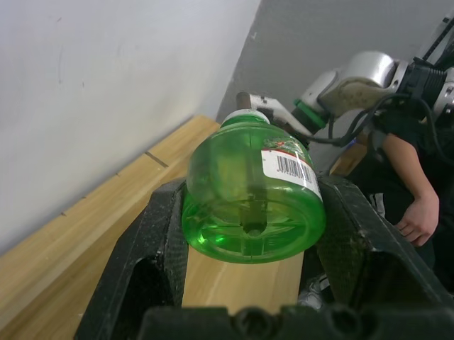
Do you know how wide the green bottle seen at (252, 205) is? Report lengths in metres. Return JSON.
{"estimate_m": 0.038}
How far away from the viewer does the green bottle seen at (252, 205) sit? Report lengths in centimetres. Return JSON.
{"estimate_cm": 7.4}
